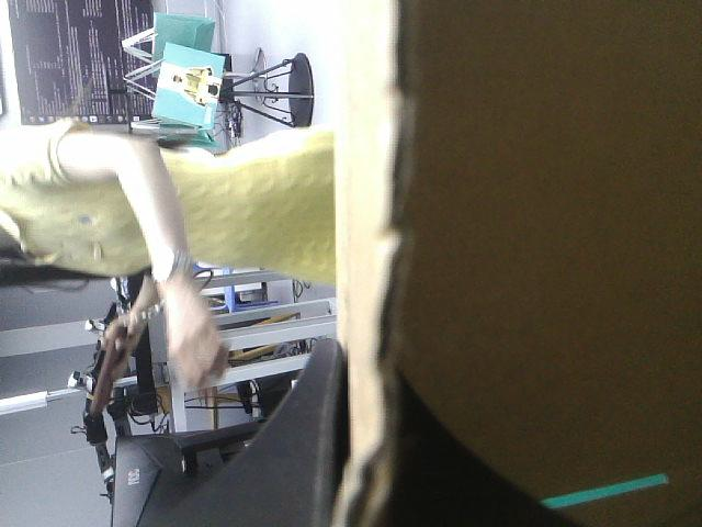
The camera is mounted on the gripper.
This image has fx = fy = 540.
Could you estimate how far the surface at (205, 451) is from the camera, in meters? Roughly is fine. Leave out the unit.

1.47

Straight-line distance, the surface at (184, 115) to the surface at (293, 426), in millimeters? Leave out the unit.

3452

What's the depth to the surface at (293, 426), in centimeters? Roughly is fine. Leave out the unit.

8

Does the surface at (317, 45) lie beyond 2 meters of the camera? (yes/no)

Yes.

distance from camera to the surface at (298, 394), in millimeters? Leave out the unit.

91

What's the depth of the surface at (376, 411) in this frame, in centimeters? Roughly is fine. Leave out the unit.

9

